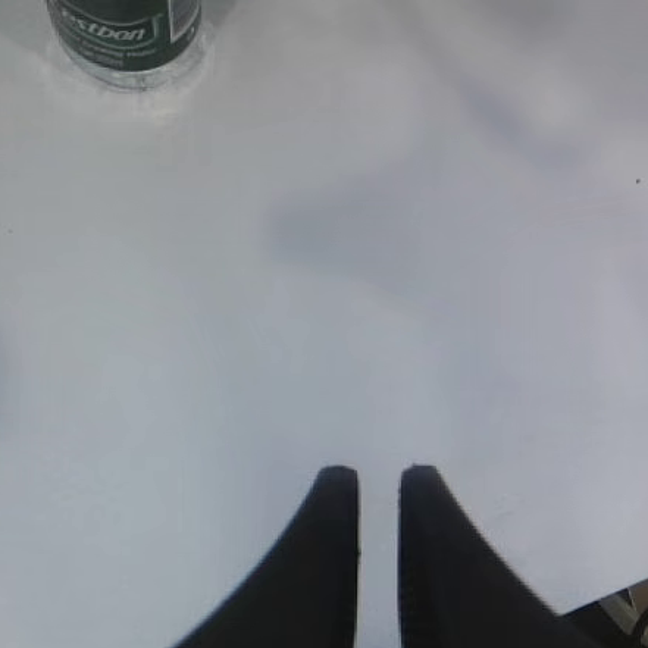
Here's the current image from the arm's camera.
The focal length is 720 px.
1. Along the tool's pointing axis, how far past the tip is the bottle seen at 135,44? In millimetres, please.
189
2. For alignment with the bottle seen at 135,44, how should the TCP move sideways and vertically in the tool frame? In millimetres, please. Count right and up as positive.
-89, +74
